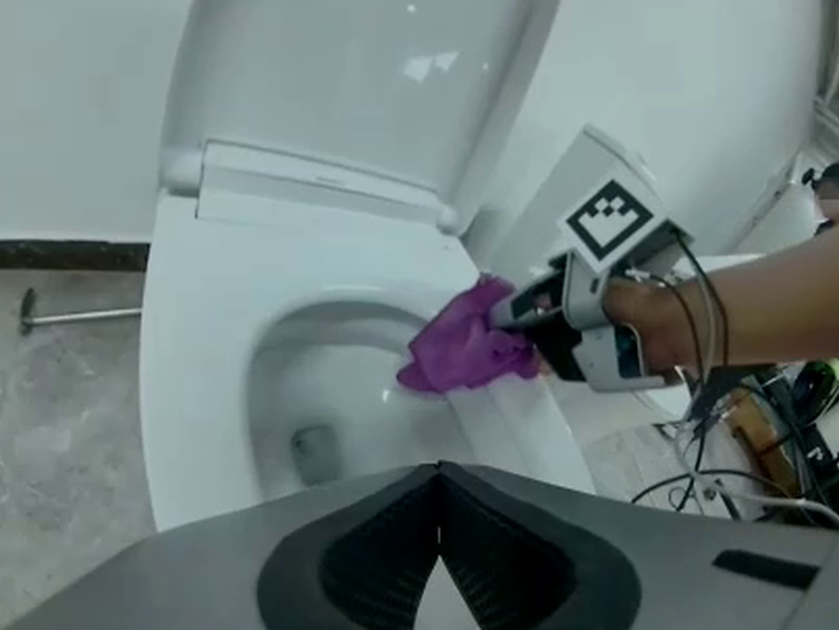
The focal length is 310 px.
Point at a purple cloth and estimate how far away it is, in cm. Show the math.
Pixel: (455, 350)
Edges: (453, 298), (470, 388)
Size in the image = sqrt((470 - 453)^2 + (388 - 298)^2) = 92 px
Actual size ≈ 9.6 cm
Distance = focal length * actual size / size in the image = 310 * 9.6 / 92 = 32.3 cm
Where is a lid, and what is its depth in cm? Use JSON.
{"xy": [356, 36], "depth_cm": 27.9}
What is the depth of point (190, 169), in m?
0.254
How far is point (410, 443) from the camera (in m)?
0.445
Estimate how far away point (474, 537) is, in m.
0.082
